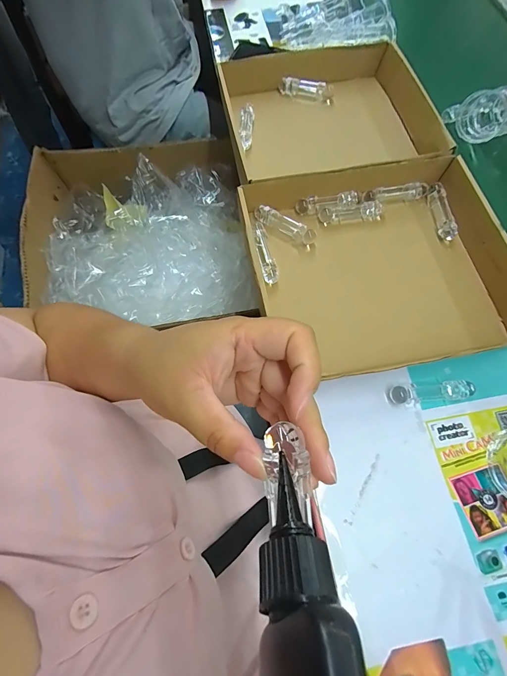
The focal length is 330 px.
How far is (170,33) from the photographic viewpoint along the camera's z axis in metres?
0.702

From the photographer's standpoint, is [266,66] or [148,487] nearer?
[148,487]

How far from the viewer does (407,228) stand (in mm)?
481

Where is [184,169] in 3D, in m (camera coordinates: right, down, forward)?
(-0.154, -0.376, 0.738)

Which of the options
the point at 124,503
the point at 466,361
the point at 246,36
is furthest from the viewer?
the point at 246,36

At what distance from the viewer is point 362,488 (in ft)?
1.184

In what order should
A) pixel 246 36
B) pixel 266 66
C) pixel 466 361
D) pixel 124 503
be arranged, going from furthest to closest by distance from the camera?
1. pixel 246 36
2. pixel 266 66
3. pixel 466 361
4. pixel 124 503

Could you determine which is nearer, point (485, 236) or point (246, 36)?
point (485, 236)

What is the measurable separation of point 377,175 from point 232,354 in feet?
1.407

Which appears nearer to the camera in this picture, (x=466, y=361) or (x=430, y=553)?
(x=430, y=553)

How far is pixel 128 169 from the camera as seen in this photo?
719 millimetres

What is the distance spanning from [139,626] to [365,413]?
0.290 m

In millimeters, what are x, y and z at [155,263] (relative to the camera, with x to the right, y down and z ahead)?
(-176, -134, 592)

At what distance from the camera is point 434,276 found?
1.543ft

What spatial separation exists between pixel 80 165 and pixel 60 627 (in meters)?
0.780

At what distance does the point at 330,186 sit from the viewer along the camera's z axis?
1.544ft

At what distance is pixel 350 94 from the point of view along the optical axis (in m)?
0.604

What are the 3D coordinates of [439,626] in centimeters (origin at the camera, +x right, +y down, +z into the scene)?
(17.7, 27.4, 31.3)

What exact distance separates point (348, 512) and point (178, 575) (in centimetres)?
20.0

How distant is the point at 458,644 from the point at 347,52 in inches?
32.54

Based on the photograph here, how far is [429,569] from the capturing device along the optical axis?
1.085ft

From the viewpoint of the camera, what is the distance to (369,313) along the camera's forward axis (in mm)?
474

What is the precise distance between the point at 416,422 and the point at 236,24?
83.0 cm
